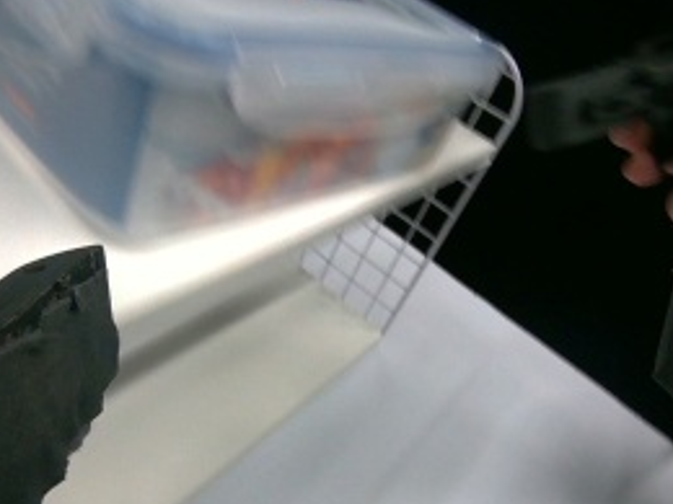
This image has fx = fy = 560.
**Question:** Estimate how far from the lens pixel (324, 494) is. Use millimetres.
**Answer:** 355mm

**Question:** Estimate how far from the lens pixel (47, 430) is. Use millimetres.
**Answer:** 71mm

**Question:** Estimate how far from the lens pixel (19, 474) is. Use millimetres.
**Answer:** 66mm

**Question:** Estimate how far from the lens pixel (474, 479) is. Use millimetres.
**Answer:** 411mm

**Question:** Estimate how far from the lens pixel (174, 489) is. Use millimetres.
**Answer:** 309mm

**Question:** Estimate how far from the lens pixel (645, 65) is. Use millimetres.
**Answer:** 219mm

